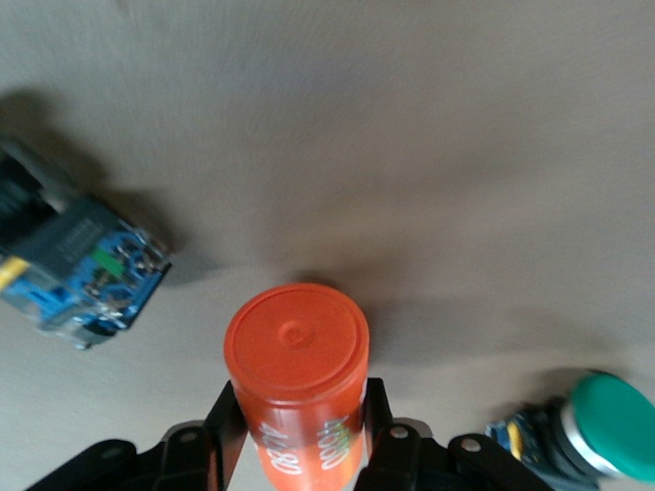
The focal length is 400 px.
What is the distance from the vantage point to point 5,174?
0.377 ft

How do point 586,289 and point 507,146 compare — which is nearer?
point 507,146

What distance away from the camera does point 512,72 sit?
0.093 meters

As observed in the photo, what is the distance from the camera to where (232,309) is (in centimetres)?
16.4

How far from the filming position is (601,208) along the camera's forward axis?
112mm

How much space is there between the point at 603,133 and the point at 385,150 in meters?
0.054

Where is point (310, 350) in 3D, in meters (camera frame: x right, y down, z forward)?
(-0.006, 0.030, 0.119)

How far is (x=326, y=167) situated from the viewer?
11.6cm

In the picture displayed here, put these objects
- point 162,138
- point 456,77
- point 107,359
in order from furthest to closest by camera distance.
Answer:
1. point 107,359
2. point 162,138
3. point 456,77

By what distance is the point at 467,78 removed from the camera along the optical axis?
95mm

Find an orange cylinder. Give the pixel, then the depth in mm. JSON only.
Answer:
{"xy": [297, 373], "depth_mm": 115}

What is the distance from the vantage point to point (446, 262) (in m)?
0.132

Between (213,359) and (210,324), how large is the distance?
1.07 inches

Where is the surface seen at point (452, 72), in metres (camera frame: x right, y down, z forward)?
(0.029, -0.043, 0.095)

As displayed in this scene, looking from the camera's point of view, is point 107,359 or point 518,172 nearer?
point 518,172

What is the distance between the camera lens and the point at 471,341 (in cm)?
15.6

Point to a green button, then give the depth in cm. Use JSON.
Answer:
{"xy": [606, 440], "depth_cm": 13.8}

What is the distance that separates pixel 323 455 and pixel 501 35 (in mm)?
131

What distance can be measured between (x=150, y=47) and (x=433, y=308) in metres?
0.121
